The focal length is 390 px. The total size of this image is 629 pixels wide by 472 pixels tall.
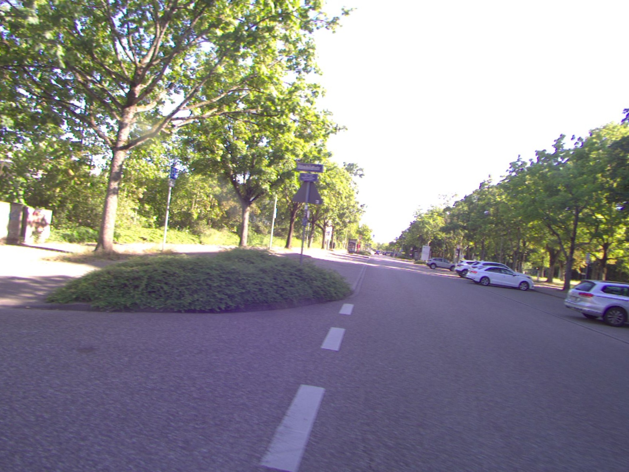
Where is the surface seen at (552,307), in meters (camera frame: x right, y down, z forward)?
(10.62, 3.09, 17.21)

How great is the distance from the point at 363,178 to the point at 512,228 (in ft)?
53.5

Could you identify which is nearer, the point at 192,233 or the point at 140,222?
the point at 140,222

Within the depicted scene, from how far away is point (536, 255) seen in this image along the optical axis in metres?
64.4

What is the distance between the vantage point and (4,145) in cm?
1218

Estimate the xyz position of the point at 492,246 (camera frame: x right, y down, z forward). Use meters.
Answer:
(30.46, 1.77, 66.26)

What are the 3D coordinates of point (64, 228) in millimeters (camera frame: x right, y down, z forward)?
(-8352, -230, 12954)

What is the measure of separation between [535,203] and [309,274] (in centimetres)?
2525

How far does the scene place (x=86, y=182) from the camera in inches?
544

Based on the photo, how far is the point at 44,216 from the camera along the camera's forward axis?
463 inches

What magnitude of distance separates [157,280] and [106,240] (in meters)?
4.69

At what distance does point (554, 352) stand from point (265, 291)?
589 centimetres

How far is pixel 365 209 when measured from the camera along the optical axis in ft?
154

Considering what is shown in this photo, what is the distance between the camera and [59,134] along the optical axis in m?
15.2

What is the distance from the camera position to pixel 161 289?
6.87 m

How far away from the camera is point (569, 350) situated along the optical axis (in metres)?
8.01

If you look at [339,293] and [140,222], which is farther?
[140,222]

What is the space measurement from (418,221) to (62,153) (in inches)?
2486

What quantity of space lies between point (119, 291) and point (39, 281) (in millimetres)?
2102

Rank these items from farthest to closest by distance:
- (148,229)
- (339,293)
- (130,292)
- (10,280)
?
(148,229)
(339,293)
(10,280)
(130,292)

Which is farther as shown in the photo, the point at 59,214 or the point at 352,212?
the point at 352,212

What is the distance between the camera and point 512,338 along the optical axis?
8422 mm

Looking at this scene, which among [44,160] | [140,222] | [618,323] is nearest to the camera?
[44,160]
